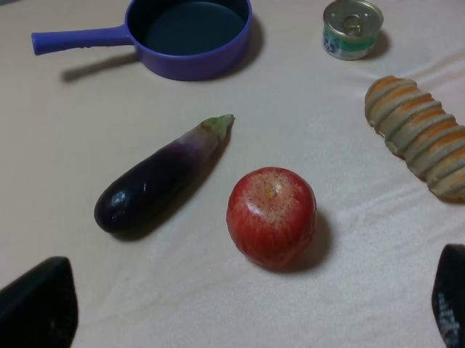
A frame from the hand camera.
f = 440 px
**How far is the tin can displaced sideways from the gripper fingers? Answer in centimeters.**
12.5 right

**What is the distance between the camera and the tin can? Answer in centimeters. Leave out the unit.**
47.9

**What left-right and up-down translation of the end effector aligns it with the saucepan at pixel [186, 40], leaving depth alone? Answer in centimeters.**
5.7 left and 2.1 up

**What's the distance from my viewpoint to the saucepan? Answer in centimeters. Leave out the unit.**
50.1

